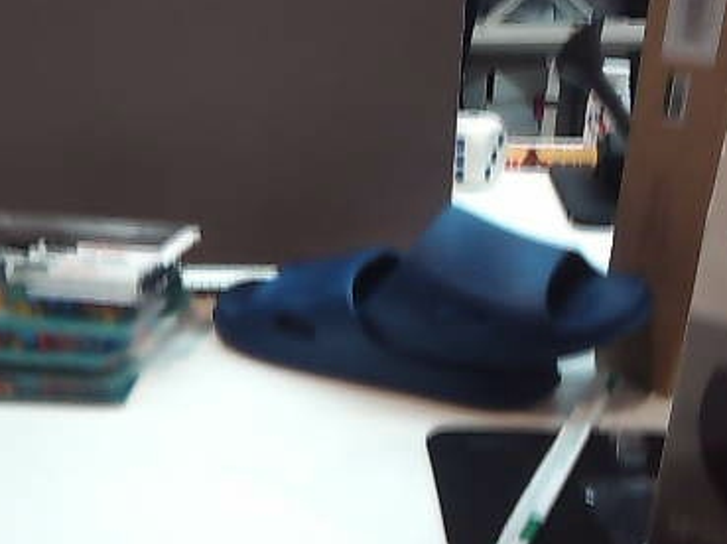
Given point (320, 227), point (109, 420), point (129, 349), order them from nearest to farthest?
point (109, 420)
point (129, 349)
point (320, 227)

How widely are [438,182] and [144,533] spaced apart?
0.429 meters

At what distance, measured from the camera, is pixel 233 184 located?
2.567ft

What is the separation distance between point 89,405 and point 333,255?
0.932ft

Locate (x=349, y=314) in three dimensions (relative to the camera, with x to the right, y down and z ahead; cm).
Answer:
(-1.0, 3.0, 62.9)

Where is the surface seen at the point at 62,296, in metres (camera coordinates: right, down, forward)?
(-0.217, 0.018, 0.631)

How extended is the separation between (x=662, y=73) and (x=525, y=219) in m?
0.461

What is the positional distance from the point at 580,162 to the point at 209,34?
2.305 feet

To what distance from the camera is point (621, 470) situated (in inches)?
21.00

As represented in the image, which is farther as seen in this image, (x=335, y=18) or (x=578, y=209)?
(x=578, y=209)

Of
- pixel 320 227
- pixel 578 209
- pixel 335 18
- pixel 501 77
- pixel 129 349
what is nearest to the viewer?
pixel 129 349

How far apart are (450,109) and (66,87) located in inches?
12.76

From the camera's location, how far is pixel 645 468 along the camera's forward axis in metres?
0.536

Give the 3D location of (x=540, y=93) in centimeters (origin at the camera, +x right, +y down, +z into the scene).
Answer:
(71.2, -71.9, 372.7)

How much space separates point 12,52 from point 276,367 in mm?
347

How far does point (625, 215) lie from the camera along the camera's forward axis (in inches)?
25.59

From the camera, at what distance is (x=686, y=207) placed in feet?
1.999

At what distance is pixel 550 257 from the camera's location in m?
0.616

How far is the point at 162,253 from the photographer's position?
0.644m

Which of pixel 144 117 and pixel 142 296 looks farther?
pixel 144 117

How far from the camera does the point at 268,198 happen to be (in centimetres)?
78.8

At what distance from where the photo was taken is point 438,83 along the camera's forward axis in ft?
2.491
